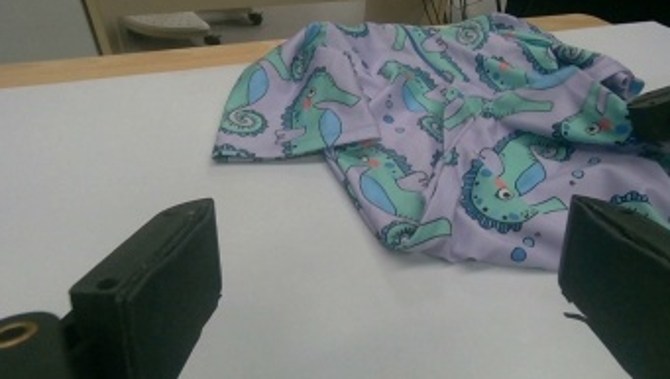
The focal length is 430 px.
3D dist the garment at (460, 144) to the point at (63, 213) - 24.9cm.
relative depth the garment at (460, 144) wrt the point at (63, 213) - 6.3cm.
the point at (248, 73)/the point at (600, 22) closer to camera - The point at (248, 73).
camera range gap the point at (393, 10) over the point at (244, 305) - 161.5cm.
